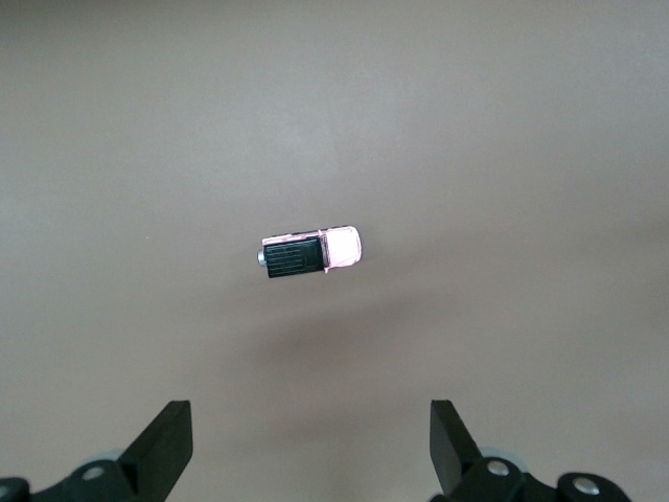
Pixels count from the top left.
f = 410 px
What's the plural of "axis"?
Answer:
The plural of "axis" is "axes".
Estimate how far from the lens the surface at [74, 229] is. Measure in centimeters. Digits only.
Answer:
53.3
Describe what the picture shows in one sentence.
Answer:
A small pink and black toy jeep sits on a plain greyish surface, with two black gripper fingers showing at the bottom corners.
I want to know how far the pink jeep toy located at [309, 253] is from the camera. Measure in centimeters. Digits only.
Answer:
50.4
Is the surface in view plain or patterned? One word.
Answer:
Plain
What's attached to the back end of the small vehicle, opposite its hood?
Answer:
a spare wheel
